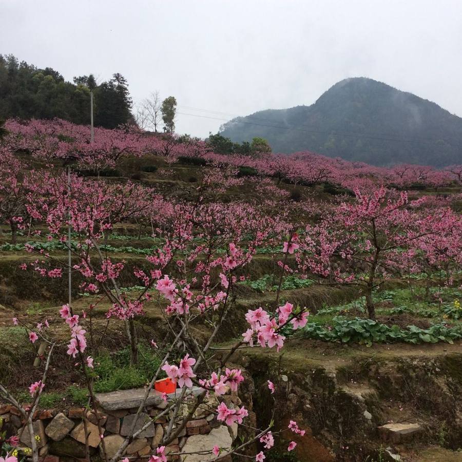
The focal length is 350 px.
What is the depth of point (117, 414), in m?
4.324
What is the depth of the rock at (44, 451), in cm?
397.5
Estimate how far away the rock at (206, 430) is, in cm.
477.0
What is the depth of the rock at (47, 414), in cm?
405.9
